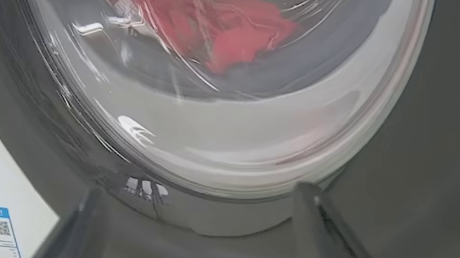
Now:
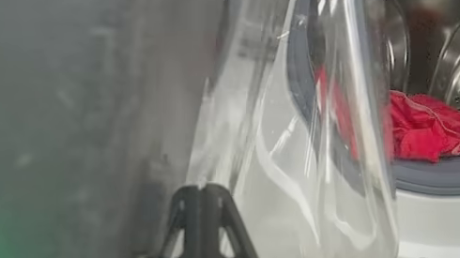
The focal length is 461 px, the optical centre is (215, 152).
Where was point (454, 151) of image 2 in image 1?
[269, 47]
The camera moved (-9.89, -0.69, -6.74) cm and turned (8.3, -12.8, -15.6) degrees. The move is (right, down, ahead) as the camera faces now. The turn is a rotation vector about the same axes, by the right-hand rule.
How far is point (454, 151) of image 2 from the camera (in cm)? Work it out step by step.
In image 1: (269, 47)
Lens distortion: small
Without the rotation = (269, 47) rotated by (-8.3, 12.8, 15.6) degrees = (393, 144)
Disparity in x = 393 - 454 = -61 px
Pixels from centre = 393 - 215 = 178 px
Depth = (focal length * move right - pixels from centre * move ahead) / disparity = (461 * (-9.89) - 178 * (-6.74)) / (-61) = (-4559.29 - (-1199.72)) / (-61) = -3359.57 / (-61) = 55.1 cm
